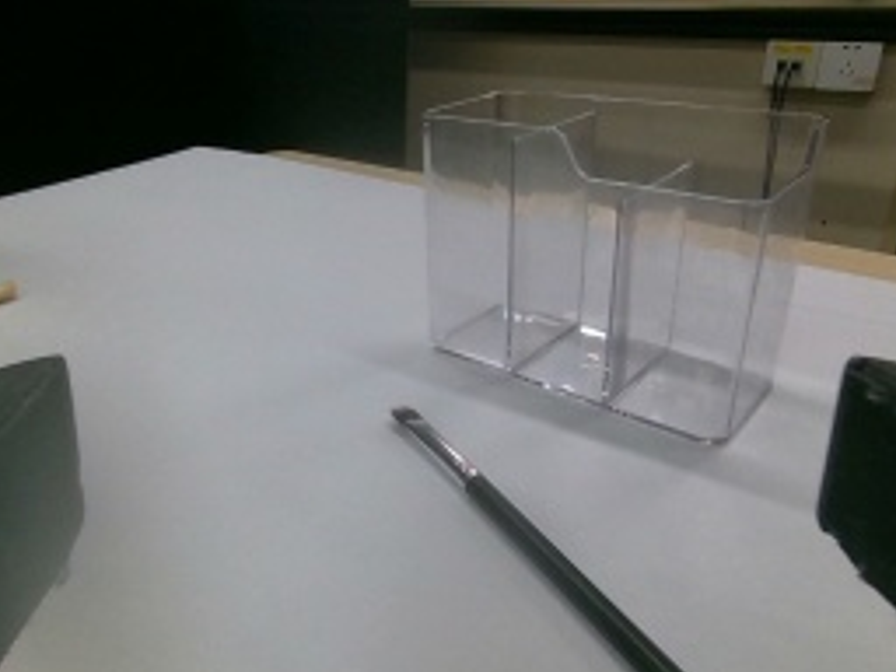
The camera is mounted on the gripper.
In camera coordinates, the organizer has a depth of 24 cm.
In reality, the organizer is 13 cm wide.
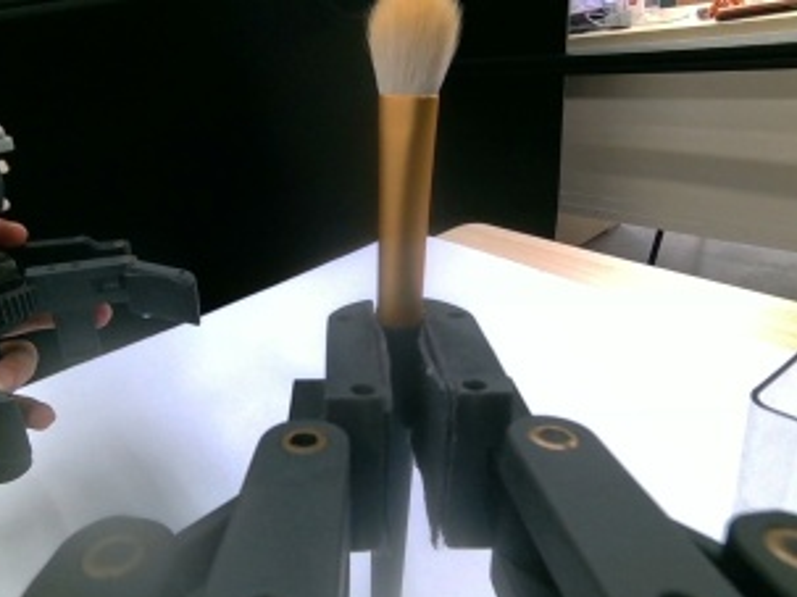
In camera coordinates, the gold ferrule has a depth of 9 cm.
